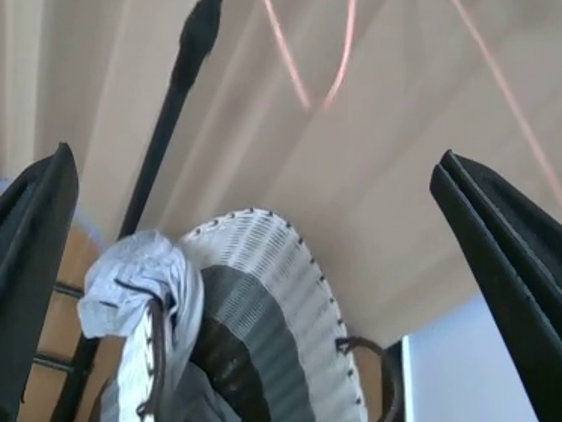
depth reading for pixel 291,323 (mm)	815
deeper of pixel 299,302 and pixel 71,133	pixel 71,133
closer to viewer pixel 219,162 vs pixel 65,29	pixel 65,29
